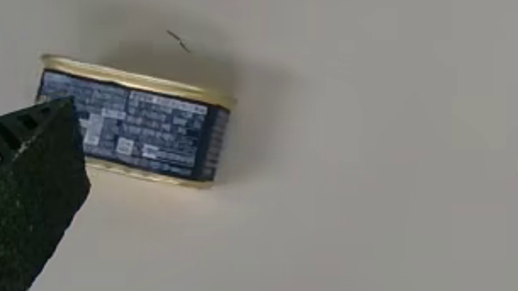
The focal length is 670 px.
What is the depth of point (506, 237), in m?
0.353
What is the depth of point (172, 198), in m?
0.372
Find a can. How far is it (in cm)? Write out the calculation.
Pixel: (157, 130)
Edge pixels: (119, 172), (139, 75)
Size in pixels = √((139 − 119)² + (172 − 75)²) = 99 px
Physical size ≈ 4.8 cm
Distance = focal length × physical size ÷ size in pixels = 670 × 4.8 ÷ 99 = 32.5 cm
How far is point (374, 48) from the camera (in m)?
0.376
